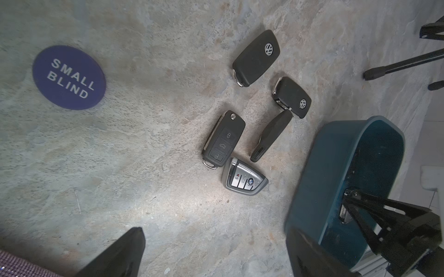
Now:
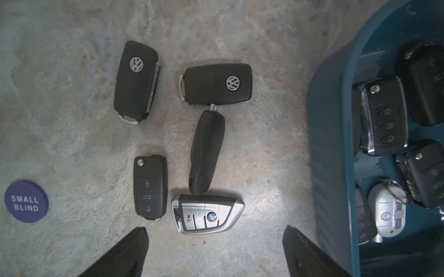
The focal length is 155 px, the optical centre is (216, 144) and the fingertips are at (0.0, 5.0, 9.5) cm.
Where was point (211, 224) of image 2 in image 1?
[247, 187]
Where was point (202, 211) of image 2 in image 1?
[248, 175]
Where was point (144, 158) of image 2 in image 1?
[236, 115]
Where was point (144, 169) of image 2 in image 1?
[232, 123]
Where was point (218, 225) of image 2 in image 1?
[251, 190]
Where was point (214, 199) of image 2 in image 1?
[255, 170]
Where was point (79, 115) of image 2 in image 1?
[195, 42]
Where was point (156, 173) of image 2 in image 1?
[239, 131]
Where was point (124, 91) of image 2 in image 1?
[250, 58]
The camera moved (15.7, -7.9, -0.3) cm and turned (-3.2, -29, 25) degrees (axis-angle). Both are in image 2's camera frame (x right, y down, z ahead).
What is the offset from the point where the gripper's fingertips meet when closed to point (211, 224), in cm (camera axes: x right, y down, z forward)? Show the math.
In image 1: (247, 187)
Lens distortion: small
With the camera's turn undone = (247, 187) rotated by (3.2, 29, -25) degrees = (364, 147)
Parallax in x = 364 - 211 = 153 px
Pixels from centre = 364 - 216 = 148 px
Depth = (focal length * move right - pixels from centre * move ahead) / parallax = (155 * 15.7 - 148 * (-0.3)) / 153 = (2433.5 - (-44.4)) / 153 = 2477.9 / 153 = 16.2 cm
Right of the camera ~ -0.5 cm
Down from the camera ~ 7.7 cm
Offset = (right, down, depth) - fingertips = (-0.5, 7.7, 16.2) - (0.0, 5.0, 9.5) = (-0.5, 2.7, 6.7) cm
Is that point where the fingertips would close? no
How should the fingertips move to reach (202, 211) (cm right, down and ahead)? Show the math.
In image 1: (248, 175)
Lens distortion: small
With the camera's turn undone = (248, 175) rotated by (3.2, 29, -25) degrees = (358, 132)
Parallax in x = 358 - 202 = 156 px
Pixels from centre = 358 - 216 = 142 px
Depth = (focal length * move right - pixels from centre * move ahead) / parallax = (155 * 15.7 - 142 * (-0.3)) / 156 = (2433.5 - (-42.6)) / 156 = 2476.1 / 156 = 15.9 cm
Right of the camera ~ -1.4 cm
Down from the camera ~ 6.4 cm
Offset = (right, down, depth) - fingertips = (-1.4, 6.4, 15.9) - (0.0, 5.0, 9.5) = (-1.4, 1.4, 6.4) cm
Is that point where the fingertips would close? no
